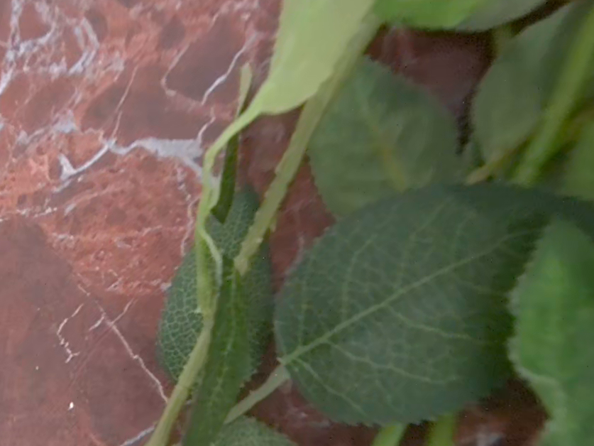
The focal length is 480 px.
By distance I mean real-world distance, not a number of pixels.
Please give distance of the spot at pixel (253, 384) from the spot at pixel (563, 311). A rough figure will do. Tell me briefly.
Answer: 0.07 m or so.
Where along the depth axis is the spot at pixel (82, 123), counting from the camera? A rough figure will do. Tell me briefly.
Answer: Approximately 0.14 m.
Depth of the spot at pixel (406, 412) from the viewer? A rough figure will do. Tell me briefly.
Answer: Its depth is about 0.11 m.
